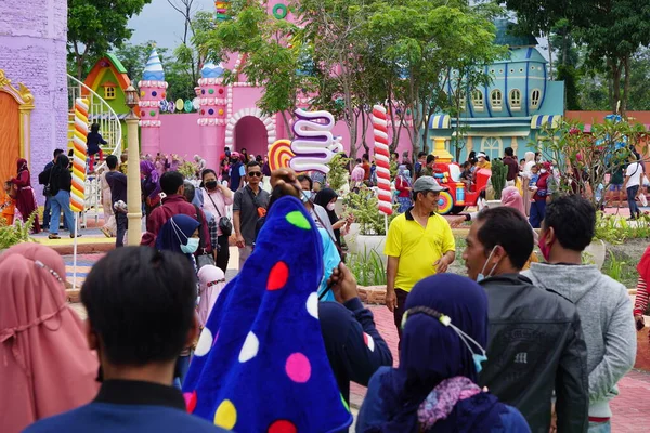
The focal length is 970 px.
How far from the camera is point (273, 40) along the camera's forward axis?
28250mm

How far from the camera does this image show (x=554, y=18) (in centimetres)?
3531

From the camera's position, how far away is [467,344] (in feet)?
8.67

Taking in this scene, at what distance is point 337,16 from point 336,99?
3.91 meters

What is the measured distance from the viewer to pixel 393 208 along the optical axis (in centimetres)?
1673

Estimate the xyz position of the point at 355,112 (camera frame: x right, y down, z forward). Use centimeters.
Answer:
(103, -348, 3225)

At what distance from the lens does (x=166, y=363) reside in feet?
7.04

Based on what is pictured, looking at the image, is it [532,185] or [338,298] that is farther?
[532,185]

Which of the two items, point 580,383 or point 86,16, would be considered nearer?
point 580,383

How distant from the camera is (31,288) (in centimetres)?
341

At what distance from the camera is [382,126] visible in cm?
1367

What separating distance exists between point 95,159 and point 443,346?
2356cm

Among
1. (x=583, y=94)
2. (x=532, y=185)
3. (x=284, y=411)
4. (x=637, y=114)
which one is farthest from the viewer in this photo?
(x=583, y=94)

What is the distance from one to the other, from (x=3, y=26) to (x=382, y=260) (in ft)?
39.4

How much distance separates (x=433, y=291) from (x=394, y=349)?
21.4 ft

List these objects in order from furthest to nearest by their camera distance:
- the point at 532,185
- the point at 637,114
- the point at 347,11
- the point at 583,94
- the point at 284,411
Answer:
the point at 583,94 > the point at 637,114 > the point at 347,11 > the point at 532,185 > the point at 284,411

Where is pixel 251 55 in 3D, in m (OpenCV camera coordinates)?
(-2.15, -4.74, 28.48)

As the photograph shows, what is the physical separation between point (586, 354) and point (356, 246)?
11048mm

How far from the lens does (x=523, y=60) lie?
35.7 meters

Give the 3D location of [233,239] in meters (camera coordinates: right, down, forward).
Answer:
(-1.67, 0.42, 17.64)

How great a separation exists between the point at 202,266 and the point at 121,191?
843 centimetres

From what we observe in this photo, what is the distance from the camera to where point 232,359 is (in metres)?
3.32

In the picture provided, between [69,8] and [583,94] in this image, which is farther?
[583,94]
